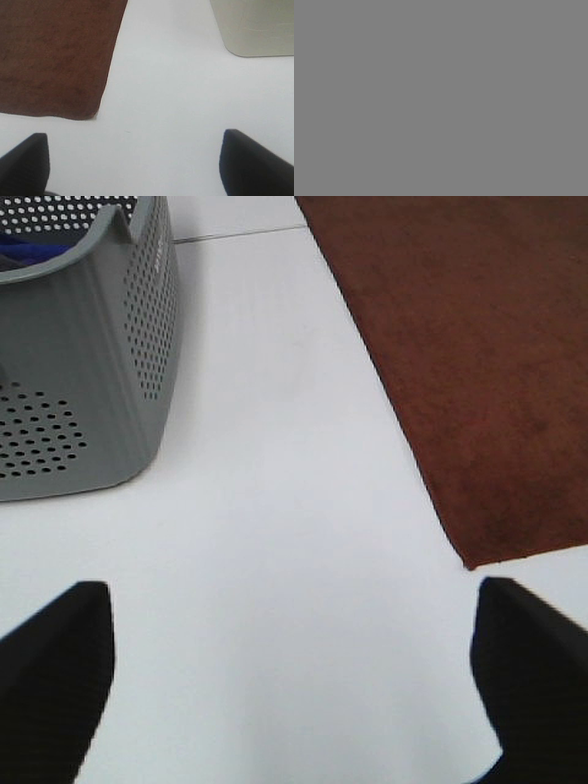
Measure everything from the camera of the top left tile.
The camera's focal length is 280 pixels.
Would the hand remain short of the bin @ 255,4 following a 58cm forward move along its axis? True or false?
false
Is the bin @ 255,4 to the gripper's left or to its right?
Easy: right.
